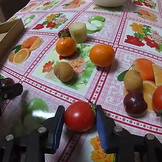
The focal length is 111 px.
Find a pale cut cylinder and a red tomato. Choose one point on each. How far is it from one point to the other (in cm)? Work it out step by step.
Pale cut cylinder: at (78, 32), depth: about 18.4 cm
Red tomato: at (79, 116), depth: about 10.2 cm
Gap across the image: about 11.9 cm
Depth gap = 18.4 - 10.2 = 8.2 cm
Total distance = sqrt(gap across the image^2 + depth gap^2) = sqrt(11.9^2 + 8.2^2) = 14.5 cm
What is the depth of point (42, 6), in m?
0.370
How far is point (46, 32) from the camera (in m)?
0.248
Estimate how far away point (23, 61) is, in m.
0.200
